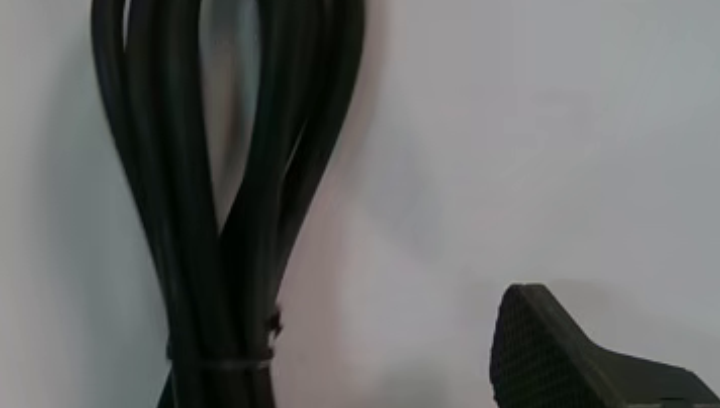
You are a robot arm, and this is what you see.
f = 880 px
Determine whether point (x=69, y=27) is located at a distance greater than 10 centimetres from the camera. True or false?
true
I want to know how far point (x=235, y=223) is from the camera. Answer in centimetres. Number only.
18.3
depth from camera for point (x=625, y=59)
Answer in centimetres. Number only.
17.5
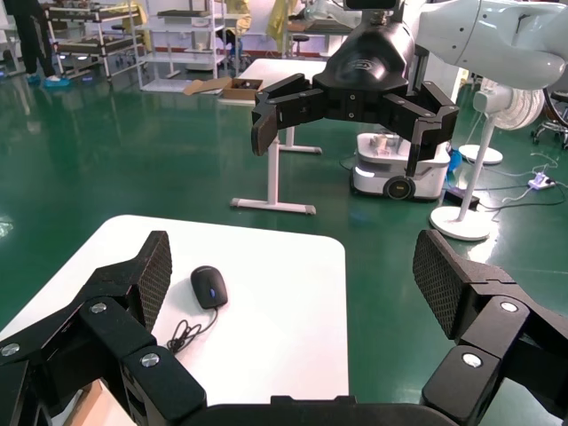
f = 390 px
Determine whether point (x=326, y=310) is located at a distance greater than 100 centimetres from the camera. True or false?
false
I want to know how far point (x=271, y=244) is from the camera. Answer in centimetres. Number only.
92.5
depth from camera for point (x=565, y=364)
Answer in centimetres. Number only.
9.7
